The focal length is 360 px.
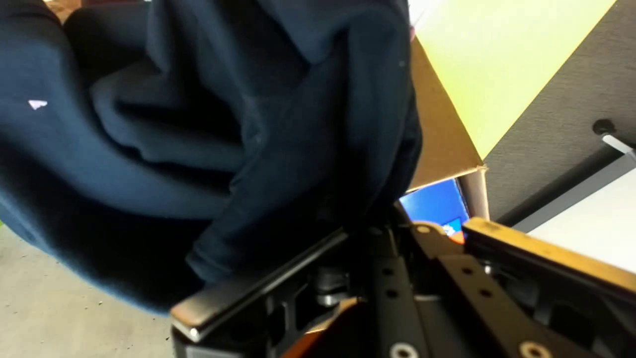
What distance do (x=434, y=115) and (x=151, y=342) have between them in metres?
0.610

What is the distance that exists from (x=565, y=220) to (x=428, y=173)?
1.993m

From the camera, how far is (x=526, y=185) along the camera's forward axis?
2.011 m

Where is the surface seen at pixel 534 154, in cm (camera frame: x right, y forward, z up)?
(108.5, 182.5, 12.6)

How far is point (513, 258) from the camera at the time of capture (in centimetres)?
11.1

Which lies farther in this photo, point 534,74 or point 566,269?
point 534,74

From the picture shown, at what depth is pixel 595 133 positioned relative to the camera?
1745 mm

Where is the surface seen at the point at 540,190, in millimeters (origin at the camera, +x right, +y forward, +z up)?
(1260, 2057, -60)

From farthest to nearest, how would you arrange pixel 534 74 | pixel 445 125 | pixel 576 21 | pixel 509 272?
pixel 534 74, pixel 576 21, pixel 445 125, pixel 509 272

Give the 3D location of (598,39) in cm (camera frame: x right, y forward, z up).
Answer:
(106.4, 138.0, 52.9)

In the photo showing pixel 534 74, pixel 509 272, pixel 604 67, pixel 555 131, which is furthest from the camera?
pixel 555 131

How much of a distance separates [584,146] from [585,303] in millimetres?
2138

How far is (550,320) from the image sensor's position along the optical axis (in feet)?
0.337

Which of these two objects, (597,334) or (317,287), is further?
(317,287)

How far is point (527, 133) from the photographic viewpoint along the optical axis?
5.619ft

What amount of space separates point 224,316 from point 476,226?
0.087m

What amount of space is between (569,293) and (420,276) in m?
0.039

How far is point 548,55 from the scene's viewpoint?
56.1cm

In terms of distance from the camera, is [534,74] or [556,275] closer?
[556,275]

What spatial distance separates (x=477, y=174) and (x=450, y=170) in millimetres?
29

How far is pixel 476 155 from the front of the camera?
1.122ft

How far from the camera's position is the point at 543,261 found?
0.351 ft

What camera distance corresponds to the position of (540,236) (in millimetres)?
2028
